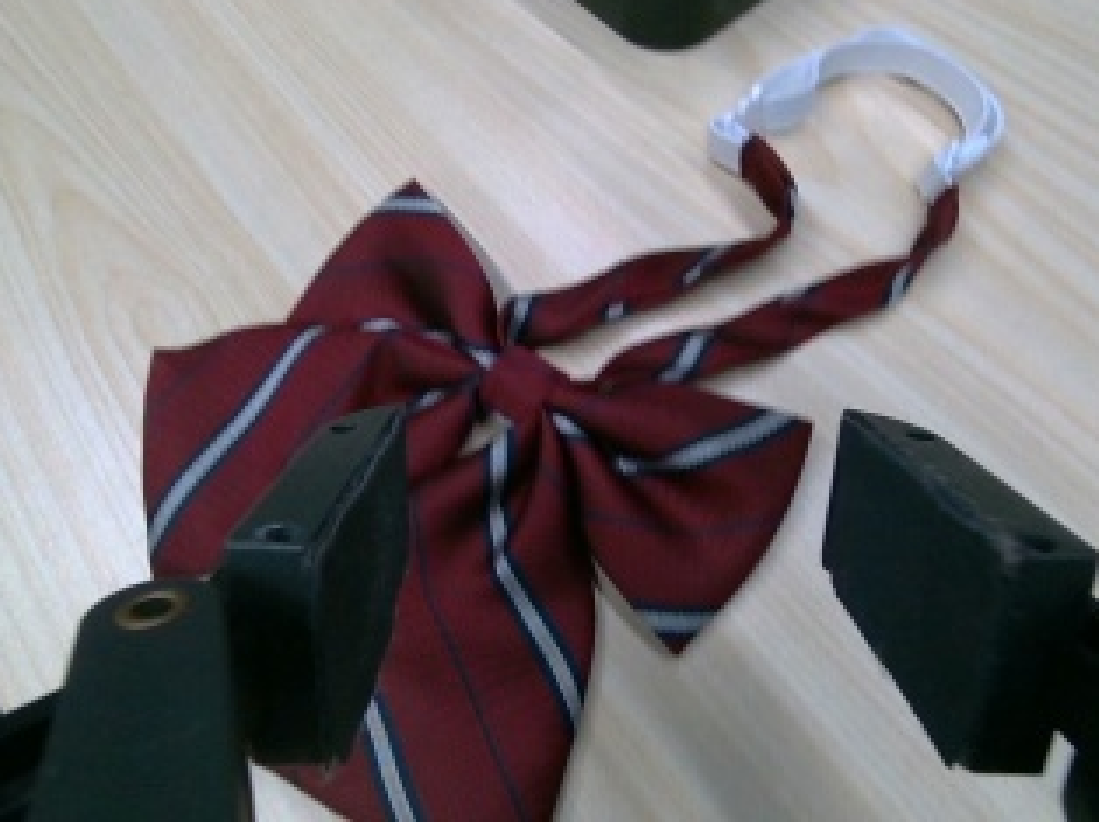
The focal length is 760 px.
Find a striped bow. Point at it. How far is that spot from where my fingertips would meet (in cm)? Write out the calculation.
Where the fingertips would meet: pixel (605, 446), depth ~ 11.2 cm
Striped bow: pixel (505, 386), depth ~ 17.2 cm
Ahead = object depth - fingertip depth = 17.2 - 11.2 = 6.0 cm
Right of the fingertips ~ -1.8 cm
Down from the fingertips ~ -1.0 cm
Straight-line distance = sqrt(ahead**2 + right**2 + down**2) = sqrt(6.0**2 + (-1.8)**2 + (-1.0)**2) = 6.3 cm
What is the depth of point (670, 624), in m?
0.16
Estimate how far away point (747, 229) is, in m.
0.20
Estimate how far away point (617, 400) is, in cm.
16.7
